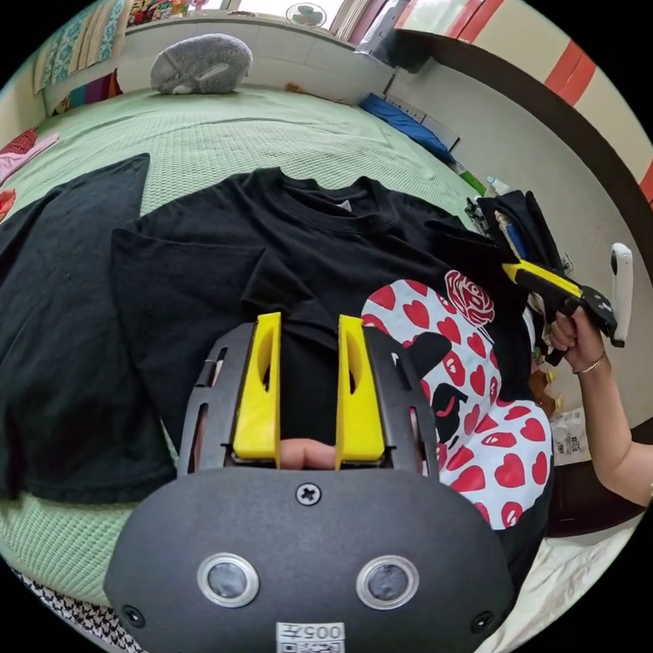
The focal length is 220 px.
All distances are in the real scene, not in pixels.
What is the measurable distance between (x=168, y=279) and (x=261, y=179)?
168 mm

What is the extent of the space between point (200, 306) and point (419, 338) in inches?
8.43

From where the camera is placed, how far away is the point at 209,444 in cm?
5.9

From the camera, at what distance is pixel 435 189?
474 millimetres

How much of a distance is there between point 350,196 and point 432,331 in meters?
0.221

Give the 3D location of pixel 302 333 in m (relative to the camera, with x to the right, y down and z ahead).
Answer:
(-0.019, 0.006, 0.175)

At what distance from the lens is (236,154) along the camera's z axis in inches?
10.01

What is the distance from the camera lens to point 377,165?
1.361 ft

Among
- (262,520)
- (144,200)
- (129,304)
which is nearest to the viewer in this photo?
(262,520)

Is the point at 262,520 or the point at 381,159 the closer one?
the point at 262,520

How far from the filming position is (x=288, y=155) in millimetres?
299

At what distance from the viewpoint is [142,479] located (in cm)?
8.4

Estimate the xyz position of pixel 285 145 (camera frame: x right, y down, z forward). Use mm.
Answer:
(-71, -333, 315)

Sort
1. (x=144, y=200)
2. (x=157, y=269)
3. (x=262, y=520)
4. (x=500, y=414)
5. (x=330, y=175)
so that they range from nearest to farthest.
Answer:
(x=262, y=520)
(x=157, y=269)
(x=144, y=200)
(x=500, y=414)
(x=330, y=175)

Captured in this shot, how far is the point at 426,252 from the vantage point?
0.282 meters

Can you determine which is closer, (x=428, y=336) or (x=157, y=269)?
(x=157, y=269)

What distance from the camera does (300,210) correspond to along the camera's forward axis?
9.22 inches

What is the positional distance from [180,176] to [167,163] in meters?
0.049

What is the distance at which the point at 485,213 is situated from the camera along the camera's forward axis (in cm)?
41.0

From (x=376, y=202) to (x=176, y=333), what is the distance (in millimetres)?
318

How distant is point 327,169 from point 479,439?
1.511 ft

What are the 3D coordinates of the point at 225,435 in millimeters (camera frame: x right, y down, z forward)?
(-33, 36, 62)

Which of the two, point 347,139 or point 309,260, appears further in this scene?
point 347,139
